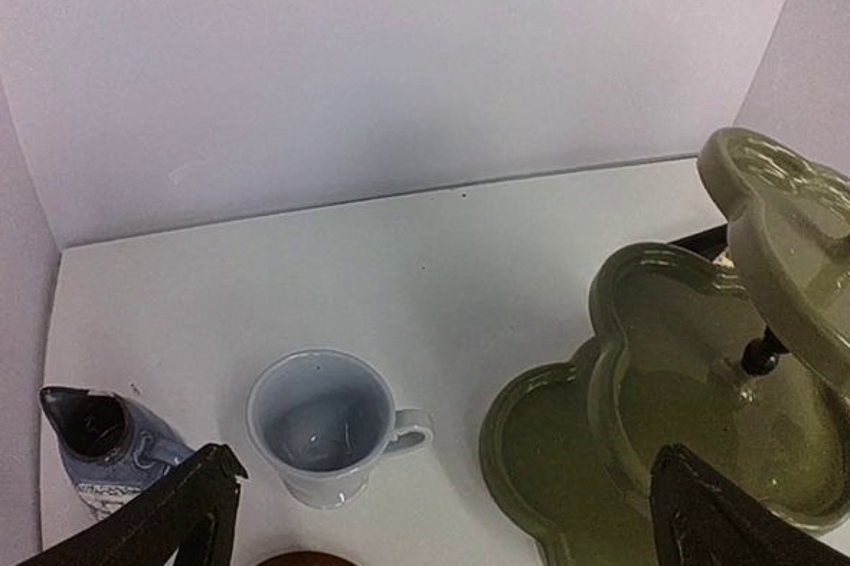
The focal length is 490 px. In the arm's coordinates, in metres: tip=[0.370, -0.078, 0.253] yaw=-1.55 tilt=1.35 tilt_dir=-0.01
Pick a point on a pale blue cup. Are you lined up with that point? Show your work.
Pale blue cup: at (320, 427)
Where the gripper would land if lowered straight down: below the image
Error right in the image: about -0.059 m
Error up in the image: about 0.120 m
Image right, in the arm's axes = (cos(yaw), sin(yaw)) = (cos(-1.55), sin(-1.55)) = (0.021, -1.000)
Image up, in the arm's axes = (-sin(yaw), cos(yaw)) = (1.000, 0.021)
Move = error right * image right + error up * image up = -0.059 * (0.021, -1.000) + 0.120 * (1.000, 0.021) = (0.119, 0.062) m
Target = tip + move = (0.370, -0.078) + (0.119, 0.062) = (0.489, -0.016) m
Length of the move = sqrt(0.119^2 + 0.062^2) = 0.134 m
Lined up (within 0.02 m)? 0.134 >= 0.02, so no
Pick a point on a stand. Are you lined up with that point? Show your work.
Stand: at (721, 365)
Where the gripper would land if lowered straight down: below the image
Error right in the image: about 0.194 m
Error up in the image: about 0.120 m
Image right, in the arm's axes = (cos(yaw), sin(yaw)) = (cos(-1.55), sin(-1.55)) = (0.021, -1.000)
Image up, in the arm's axes = (-sin(yaw), cos(yaw)) = (1.000, 0.021)
Move = error right * image right + error up * image up = 0.194 * (0.021, -1.000) + 0.120 * (1.000, 0.021) = (0.124, -0.191) m
Target = tip + move = (0.370, -0.078) + (0.124, -0.191) = (0.494, -0.269) m
Length of the move = sqrt(0.124^2 + (-0.191)^2) = 0.228 m
Lined up (within 0.02 m)? 0.228 >= 0.02, so no
